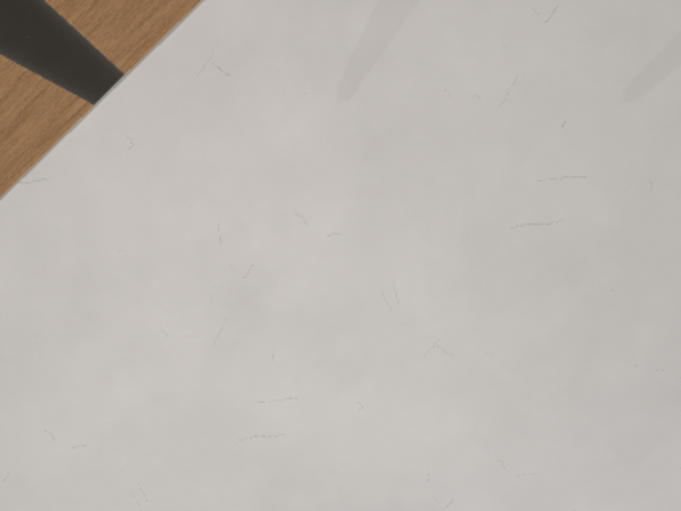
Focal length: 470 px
<question>Compute the depth of pixel column 195, row 311 in camera coordinates. Give it in inches. Leave out the unit.</question>
<answer>10</answer>
<question>Which of these two is further from the camera: pixel column 192, row 510, pixel column 504, row 494?</question>
<answer>pixel column 504, row 494</answer>
<question>Which is nearer to the camera, would you say: pixel column 10, row 70 or pixel column 530, row 154?</question>
<answer>pixel column 530, row 154</answer>
<question>Give the depth of pixel column 411, row 388 relative to the camera. Give it in inches. Leave out the unit.</question>
<answer>11</answer>
<question>How far away from the viewer does pixel column 674, row 44 sit in inches? Leave out the unit.</question>
<answer>11</answer>
